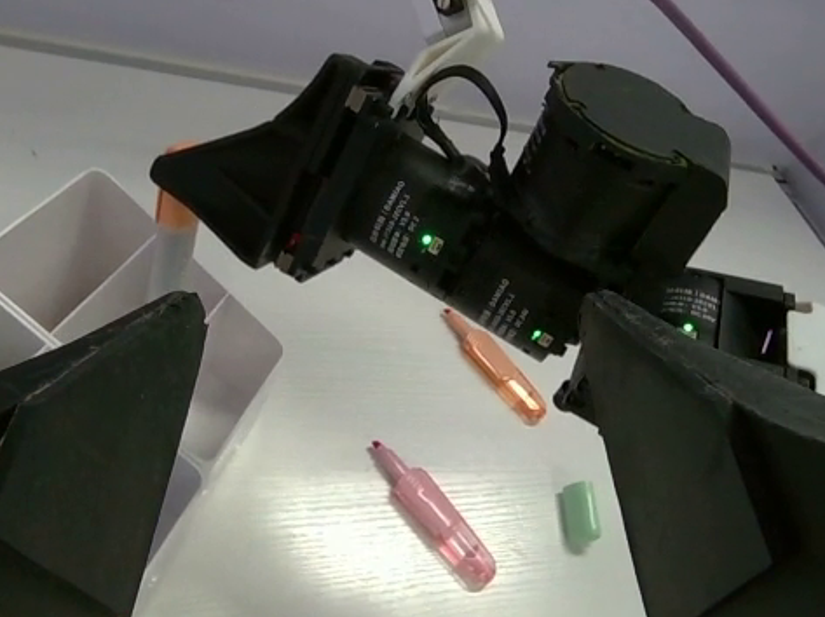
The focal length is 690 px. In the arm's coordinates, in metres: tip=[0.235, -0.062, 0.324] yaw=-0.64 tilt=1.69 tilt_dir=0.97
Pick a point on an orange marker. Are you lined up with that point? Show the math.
Orange marker: pixel (513, 386)
Spot straight below the gripper: below the image
Error right in the image ≈ 0.194 m
Error up in the image ≈ 0.210 m
Image right, in the arm's axes = (cos(yaw), sin(yaw)) = (cos(-0.64), sin(-0.64)) = (0.802, -0.597)
Image up, in the arm's axes = (-sin(yaw), cos(yaw)) = (0.597, 0.802)
Move = error right × image right + error up × image up = 0.194 × (0.802, -0.597) + 0.210 × (0.597, 0.802) = (0.281, 0.053) m
Target = tip + move = (0.235, -0.062) + (0.281, 0.053) = (0.516, -0.009) m
Distance to move = √(0.281² + 0.053²) = 0.286 m
Lined up (within 0.02 m)? 0.286 ≥ 0.02, so no
